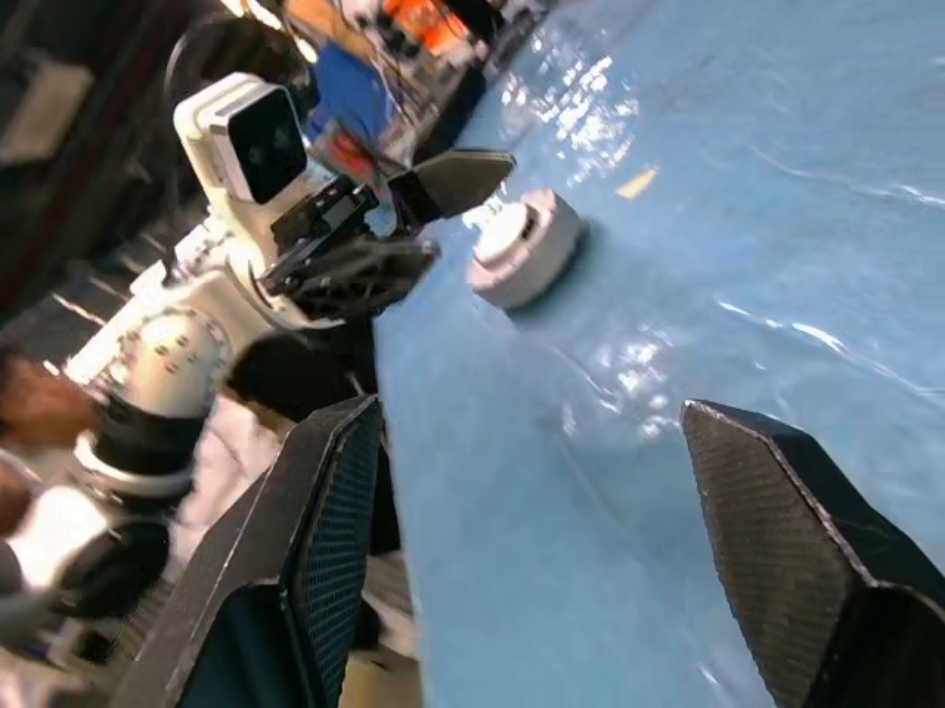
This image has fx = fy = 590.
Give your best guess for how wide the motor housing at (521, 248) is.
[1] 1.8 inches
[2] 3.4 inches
2
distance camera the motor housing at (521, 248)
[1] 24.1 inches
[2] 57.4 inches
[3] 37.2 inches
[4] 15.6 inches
4
